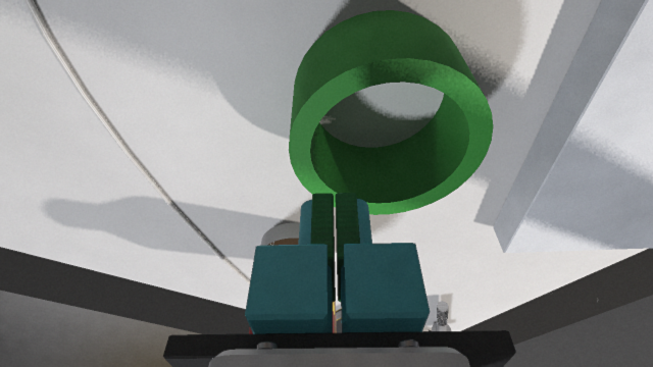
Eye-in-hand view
How far away does the bolt at (442, 317) sit from the point where this was shot? A rough figure will do.
about 39 centimeters

How far away does pixel (395, 77) sit from the point where this was shot? A rough figure will do.
about 15 centimeters

How far away does pixel (154, 327) sit from the point where this was shot? A rough figure will do.
about 239 centimeters

How far away does pixel (187, 301) sit from the point where this was shot? A rough figure will do.
about 39 centimeters

How far away does pixel (69, 201) sit from the point where this was shot? A rough figure will do.
about 27 centimeters

How far away does pixel (257, 114) sit from the point where this was shot? A rough figure will do.
about 22 centimeters

